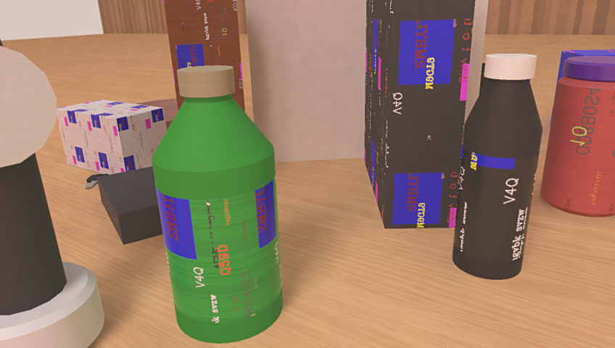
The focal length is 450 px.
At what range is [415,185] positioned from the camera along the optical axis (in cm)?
38.1

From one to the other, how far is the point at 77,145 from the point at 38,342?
386 mm

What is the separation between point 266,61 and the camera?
0.54 m

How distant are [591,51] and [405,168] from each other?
0.44 m

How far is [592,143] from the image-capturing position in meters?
0.38

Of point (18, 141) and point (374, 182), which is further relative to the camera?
point (374, 182)

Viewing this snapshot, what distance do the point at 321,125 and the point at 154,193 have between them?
0.771 feet

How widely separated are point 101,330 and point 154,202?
0.441 ft

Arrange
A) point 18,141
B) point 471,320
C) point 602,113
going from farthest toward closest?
point 602,113 → point 471,320 → point 18,141

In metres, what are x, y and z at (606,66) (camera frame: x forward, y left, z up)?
(0.363, -0.241, 0.087)

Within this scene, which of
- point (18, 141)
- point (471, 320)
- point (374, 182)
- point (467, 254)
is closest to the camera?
point (18, 141)

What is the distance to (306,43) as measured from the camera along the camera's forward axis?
1.749 feet

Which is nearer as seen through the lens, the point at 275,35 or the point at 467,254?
the point at 467,254

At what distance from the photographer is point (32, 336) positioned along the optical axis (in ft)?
0.77

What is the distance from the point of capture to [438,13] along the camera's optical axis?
1.095ft

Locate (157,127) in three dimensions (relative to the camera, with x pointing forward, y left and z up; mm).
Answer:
(554, 184, 57)

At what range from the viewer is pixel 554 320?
0.28 m

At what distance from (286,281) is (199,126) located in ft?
0.47

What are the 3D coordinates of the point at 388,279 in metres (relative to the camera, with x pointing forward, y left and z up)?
(0.323, -0.058, -0.076)

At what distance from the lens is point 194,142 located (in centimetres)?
23.3

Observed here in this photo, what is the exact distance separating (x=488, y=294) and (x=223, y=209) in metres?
0.19

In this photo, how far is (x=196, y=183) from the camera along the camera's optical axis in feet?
0.76

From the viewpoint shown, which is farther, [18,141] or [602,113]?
[602,113]
